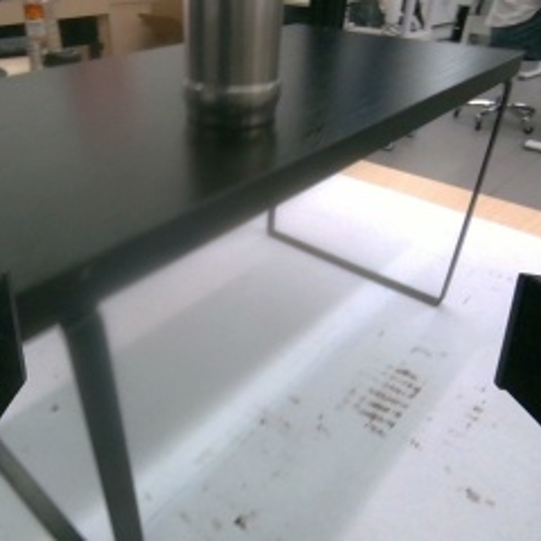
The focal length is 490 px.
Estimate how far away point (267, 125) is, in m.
0.21
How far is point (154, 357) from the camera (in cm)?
39.9
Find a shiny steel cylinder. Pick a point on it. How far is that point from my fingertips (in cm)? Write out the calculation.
Where the fingertips would meet: at (252, 304), depth ≈ 11.4 cm
Shiny steel cylinder: at (235, 28), depth ≈ 18.1 cm
Ahead = object depth - fingertip depth = 18.1 - 11.4 = 6.7 cm
Right of the fingertips ≈ 0.0 cm
Down from the fingertips ≈ -9.8 cm
Straight-line distance = sqrt(ahead^2 + right^2 + down^2) = sqrt(6.7^2 + 0.0^2 + (-9.8)^2) = 11.9 cm
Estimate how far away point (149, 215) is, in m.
0.14
